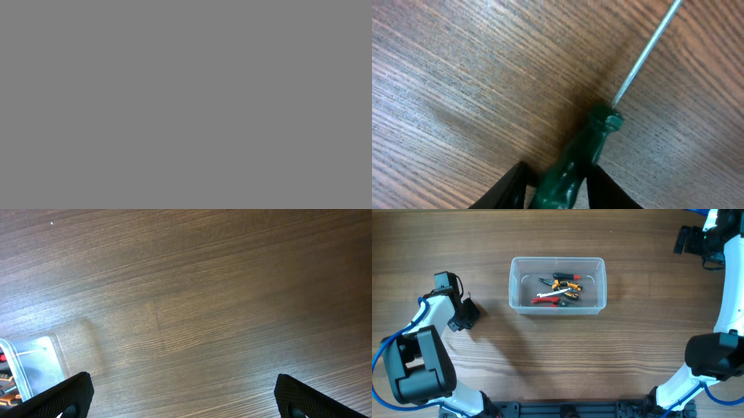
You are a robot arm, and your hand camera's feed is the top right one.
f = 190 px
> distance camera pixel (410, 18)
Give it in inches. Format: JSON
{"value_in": 2.9}
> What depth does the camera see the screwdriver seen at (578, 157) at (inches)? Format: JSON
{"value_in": 3.3}
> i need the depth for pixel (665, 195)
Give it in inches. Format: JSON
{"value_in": 4.2}
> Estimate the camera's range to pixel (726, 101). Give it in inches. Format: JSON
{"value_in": 3.6}
